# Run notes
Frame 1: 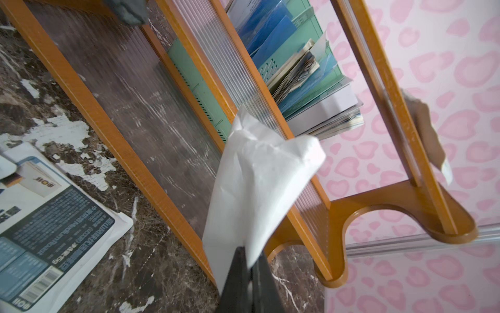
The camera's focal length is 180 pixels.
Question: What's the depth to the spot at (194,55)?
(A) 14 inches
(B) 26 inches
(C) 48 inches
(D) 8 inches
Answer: (D)

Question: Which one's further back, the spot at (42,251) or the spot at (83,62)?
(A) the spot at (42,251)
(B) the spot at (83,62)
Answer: (B)

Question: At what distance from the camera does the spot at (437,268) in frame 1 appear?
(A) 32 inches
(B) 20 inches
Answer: (B)

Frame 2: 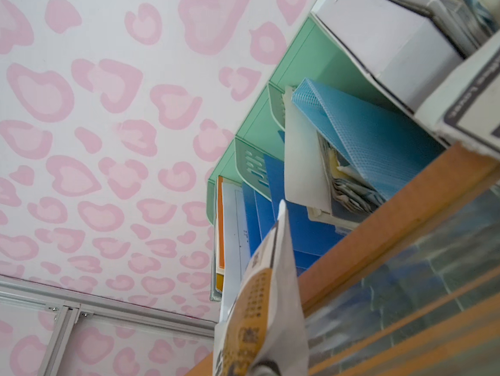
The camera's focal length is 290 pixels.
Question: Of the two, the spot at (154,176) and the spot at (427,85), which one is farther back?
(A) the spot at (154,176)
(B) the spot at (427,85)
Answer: (A)

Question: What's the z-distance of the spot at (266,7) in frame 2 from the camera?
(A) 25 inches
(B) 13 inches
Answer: (B)

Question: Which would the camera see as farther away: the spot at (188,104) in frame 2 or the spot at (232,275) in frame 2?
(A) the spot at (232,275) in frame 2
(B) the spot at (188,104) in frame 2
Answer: (B)

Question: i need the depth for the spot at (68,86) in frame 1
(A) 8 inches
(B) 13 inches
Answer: (A)

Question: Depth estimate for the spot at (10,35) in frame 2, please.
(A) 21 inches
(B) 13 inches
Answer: (B)

